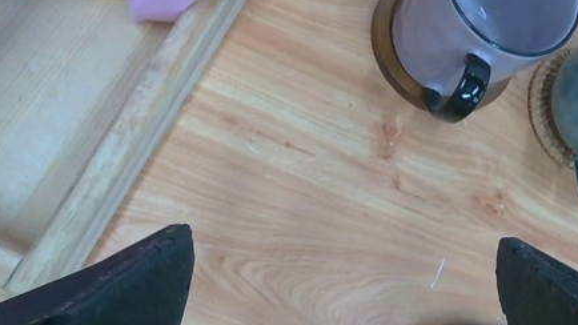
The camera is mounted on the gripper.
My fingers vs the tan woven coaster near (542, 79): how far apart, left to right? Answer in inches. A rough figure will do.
Right 6 inches
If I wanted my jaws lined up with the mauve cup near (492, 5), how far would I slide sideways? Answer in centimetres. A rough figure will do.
Right 10 centimetres
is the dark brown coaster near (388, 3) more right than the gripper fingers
Yes
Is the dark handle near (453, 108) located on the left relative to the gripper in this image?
No
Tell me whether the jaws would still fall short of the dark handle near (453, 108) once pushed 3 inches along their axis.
Yes
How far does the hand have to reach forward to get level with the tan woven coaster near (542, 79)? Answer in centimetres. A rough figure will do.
23 centimetres
